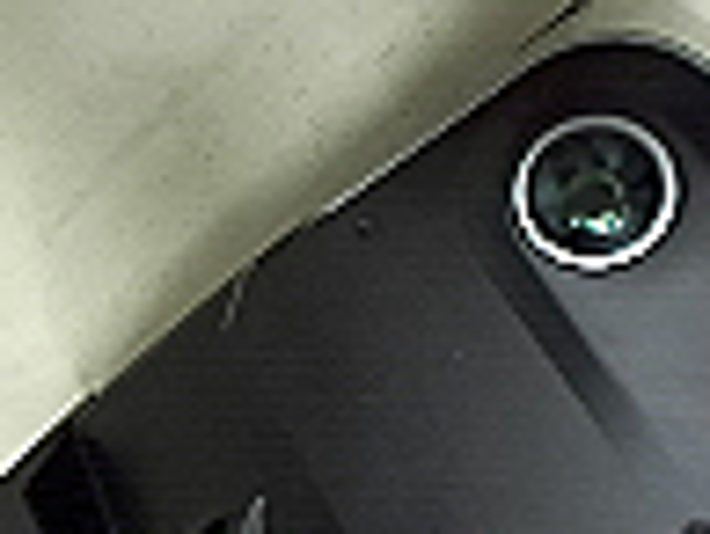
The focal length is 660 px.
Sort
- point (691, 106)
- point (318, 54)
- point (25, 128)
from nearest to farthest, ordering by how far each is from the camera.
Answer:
point (691, 106), point (318, 54), point (25, 128)

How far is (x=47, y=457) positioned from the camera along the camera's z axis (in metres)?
0.436

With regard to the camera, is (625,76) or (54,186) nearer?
(625,76)

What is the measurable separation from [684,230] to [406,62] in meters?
0.368

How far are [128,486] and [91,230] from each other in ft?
1.188

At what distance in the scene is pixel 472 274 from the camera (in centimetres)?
26.8

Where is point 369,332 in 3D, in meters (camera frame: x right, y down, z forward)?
(0.007, 0.029, 0.292)

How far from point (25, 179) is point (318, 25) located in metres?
0.385

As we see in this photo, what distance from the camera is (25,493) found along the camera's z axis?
1.365 feet

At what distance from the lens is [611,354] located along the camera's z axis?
247 mm

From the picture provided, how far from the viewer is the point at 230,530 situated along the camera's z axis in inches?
5.17

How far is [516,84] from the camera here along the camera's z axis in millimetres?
243

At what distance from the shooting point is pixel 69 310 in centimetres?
74.7

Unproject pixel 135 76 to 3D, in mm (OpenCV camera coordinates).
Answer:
(-216, -189, 651)

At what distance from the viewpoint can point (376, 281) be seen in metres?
0.287

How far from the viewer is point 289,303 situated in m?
0.308

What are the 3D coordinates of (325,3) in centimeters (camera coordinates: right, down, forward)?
(-2.5, -22.9, 56.7)

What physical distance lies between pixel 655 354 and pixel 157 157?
540 mm

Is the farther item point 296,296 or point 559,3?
point 559,3

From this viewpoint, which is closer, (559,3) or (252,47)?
(559,3)

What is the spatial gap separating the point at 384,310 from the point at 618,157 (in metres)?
0.114

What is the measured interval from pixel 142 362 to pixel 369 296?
0.645ft

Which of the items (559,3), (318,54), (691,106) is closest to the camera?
(691,106)
